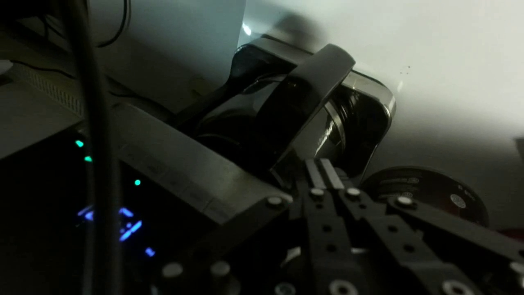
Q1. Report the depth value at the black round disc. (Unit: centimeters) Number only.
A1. 34.1

